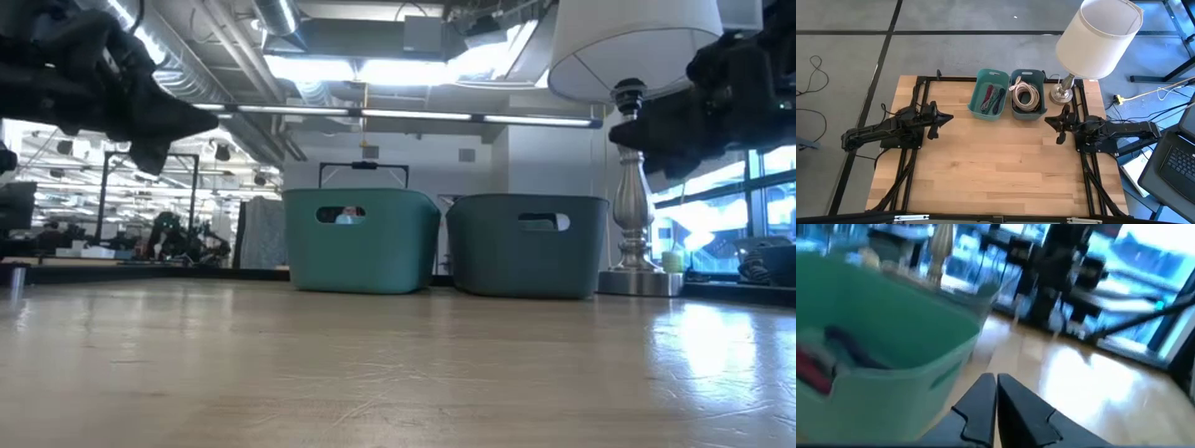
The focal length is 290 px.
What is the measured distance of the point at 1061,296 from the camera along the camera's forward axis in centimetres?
74.6

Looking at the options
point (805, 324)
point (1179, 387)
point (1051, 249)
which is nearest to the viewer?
point (805, 324)

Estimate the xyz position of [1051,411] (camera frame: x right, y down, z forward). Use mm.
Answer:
(14, 19, 75)

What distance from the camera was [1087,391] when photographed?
551 mm

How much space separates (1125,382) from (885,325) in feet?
1.690

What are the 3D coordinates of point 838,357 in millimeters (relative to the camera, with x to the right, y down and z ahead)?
(-215, 29, 371)

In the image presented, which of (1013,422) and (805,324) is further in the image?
(805,324)

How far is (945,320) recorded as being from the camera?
34.5cm

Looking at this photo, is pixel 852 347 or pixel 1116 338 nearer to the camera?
pixel 852 347

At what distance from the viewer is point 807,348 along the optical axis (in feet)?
1.158

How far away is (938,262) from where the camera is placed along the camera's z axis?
0.670 metres

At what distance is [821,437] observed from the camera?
9.25 inches

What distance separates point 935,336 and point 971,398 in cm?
28.5

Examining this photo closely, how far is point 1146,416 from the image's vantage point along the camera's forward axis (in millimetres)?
534

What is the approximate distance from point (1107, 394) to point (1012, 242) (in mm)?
357

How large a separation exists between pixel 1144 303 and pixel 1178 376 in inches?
23.28

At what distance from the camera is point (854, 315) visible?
0.394 metres

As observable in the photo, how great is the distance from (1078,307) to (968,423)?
3.340 ft

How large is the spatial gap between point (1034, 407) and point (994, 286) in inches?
18.60

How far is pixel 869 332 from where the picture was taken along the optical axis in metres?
0.392

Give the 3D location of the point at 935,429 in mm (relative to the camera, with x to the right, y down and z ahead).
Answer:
(-14, 21, 64)

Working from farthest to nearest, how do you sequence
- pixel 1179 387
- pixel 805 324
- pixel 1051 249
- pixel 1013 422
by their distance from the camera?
pixel 1179 387
pixel 1051 249
pixel 805 324
pixel 1013 422

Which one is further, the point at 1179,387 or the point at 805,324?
the point at 1179,387
